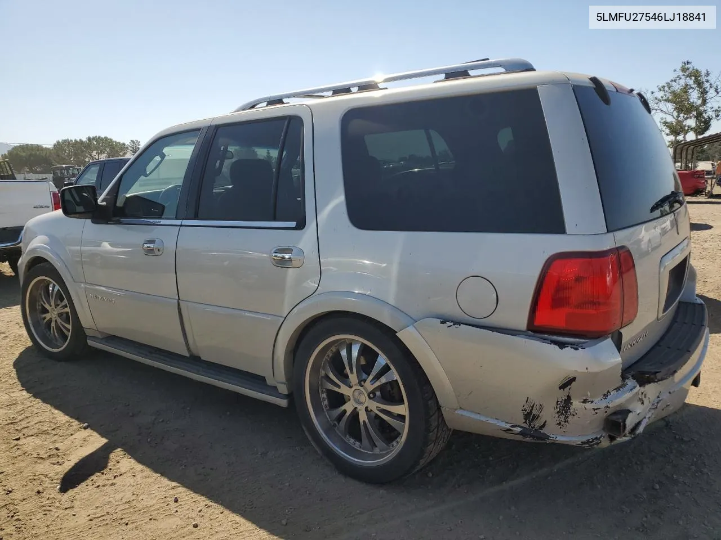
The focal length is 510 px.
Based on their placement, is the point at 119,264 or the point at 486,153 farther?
the point at 119,264

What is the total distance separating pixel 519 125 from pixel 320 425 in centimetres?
183

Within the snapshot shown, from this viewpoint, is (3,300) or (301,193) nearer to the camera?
(301,193)

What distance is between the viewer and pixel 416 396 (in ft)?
7.76

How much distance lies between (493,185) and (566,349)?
72 centimetres

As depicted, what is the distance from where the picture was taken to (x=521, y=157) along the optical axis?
208cm

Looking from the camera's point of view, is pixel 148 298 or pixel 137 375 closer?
pixel 148 298

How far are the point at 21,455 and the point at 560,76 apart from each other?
141 inches

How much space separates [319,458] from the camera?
2.92m

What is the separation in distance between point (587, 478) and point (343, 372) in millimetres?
1363

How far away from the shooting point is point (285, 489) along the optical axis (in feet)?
8.73

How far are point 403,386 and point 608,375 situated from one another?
2.88ft

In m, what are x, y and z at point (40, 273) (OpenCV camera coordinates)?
(-2.74, 0.03, 4.37)

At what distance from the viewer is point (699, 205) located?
16234mm

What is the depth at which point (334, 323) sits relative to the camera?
256cm

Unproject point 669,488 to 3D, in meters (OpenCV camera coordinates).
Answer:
(1.51, 1.07, 2.50)

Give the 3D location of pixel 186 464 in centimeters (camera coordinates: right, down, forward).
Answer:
(-100, 112, 292)

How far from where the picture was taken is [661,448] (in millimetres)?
2834

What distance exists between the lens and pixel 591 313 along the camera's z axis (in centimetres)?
196

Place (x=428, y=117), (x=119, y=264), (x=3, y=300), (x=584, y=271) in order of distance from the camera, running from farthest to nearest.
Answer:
(x=3, y=300) → (x=119, y=264) → (x=428, y=117) → (x=584, y=271)

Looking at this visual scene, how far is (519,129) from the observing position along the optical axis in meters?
2.10

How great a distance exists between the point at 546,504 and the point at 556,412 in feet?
2.18

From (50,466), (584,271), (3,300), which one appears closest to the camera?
(584,271)
